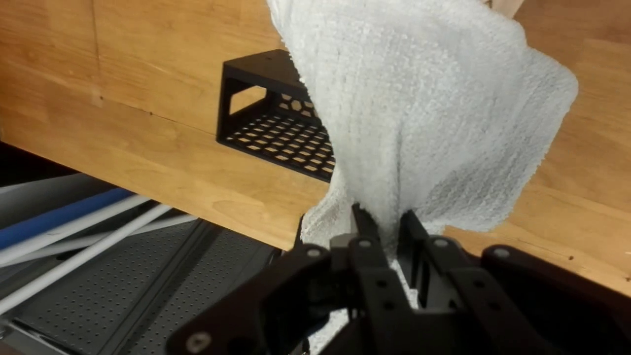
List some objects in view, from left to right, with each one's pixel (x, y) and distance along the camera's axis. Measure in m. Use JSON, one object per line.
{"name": "white tube", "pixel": [15, 251], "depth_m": 0.837}
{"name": "blue tube", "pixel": [20, 231], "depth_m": 0.903}
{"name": "white tube", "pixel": [60, 247], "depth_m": 0.982}
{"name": "black perforated metal panel", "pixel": [80, 311], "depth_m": 0.970}
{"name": "black perforated metal panel", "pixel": [233, 258], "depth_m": 1.331}
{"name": "black perforated holder", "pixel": [284, 128], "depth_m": 0.400}
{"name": "black perforated metal panel", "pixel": [287, 141], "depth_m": 0.375}
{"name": "black perforated metal panel", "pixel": [301, 108], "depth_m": 0.429}

